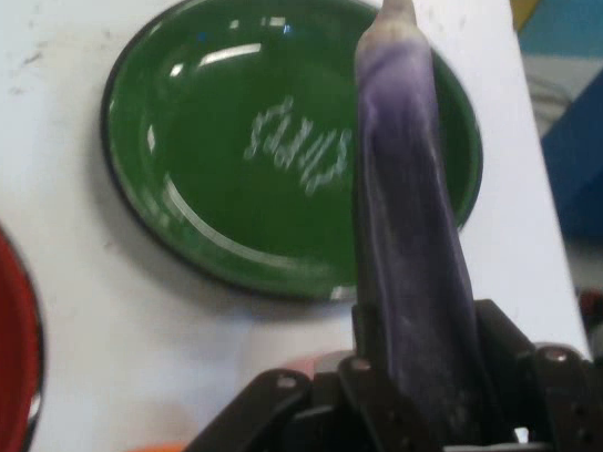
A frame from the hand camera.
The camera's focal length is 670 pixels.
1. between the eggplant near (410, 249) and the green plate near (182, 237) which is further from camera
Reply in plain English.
Of the eggplant near (410, 249) and the green plate near (182, 237), the one farther from the camera is the green plate.
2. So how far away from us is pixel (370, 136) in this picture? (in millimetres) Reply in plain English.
Pixel (370, 136) appears at a camera distance of 188 millimetres.
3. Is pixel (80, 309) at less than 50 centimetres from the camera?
Yes
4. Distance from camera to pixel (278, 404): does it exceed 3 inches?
Yes
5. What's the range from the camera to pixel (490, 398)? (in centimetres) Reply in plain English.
The camera is separated from pixel (490, 398) by 15.6 centimetres.
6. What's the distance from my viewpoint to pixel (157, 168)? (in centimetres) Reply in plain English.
The camera sees pixel (157, 168) at a depth of 39.0 centimetres.
